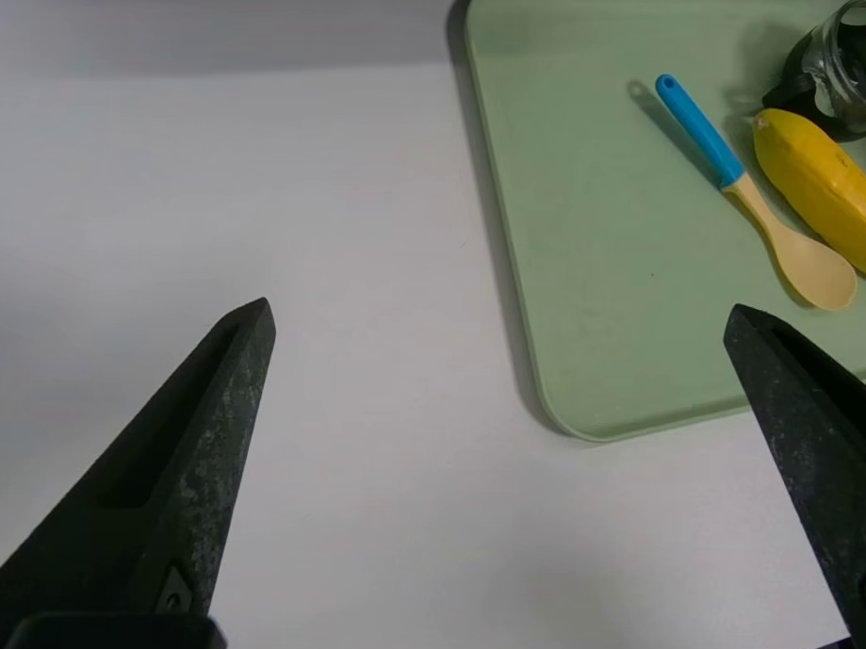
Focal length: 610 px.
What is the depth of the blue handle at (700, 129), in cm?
36.2
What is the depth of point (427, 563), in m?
0.296
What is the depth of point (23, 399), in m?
0.264
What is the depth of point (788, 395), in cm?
10.2
